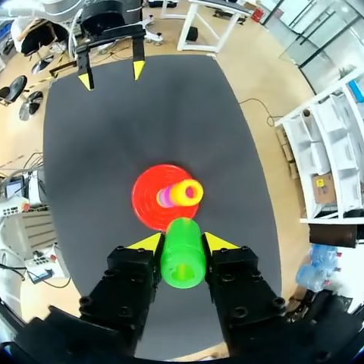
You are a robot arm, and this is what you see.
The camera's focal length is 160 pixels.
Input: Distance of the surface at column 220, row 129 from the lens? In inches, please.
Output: approximately 18.5 inches
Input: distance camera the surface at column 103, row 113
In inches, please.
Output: approximately 16.0 inches
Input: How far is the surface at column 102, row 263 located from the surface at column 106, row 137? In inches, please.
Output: approximately 13.6 inches
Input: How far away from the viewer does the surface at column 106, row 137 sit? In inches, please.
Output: approximately 15.8 inches
